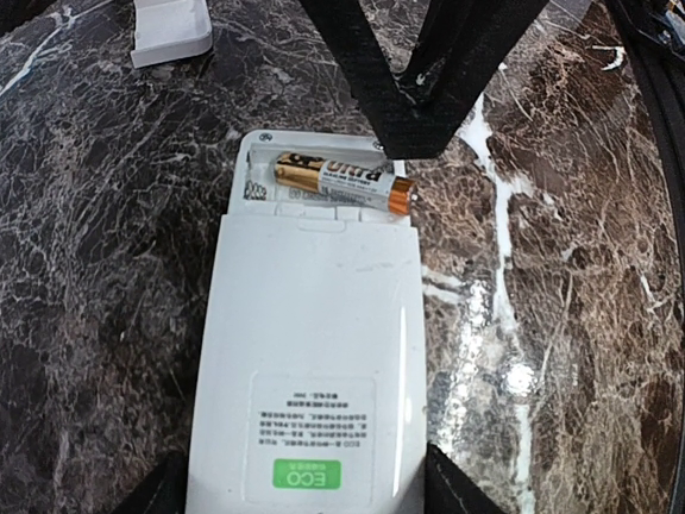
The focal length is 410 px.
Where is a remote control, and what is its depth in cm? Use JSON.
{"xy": [316, 359], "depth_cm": 9.3}
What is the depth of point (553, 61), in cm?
17.3
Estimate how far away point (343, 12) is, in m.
0.068
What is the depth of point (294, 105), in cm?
14.9
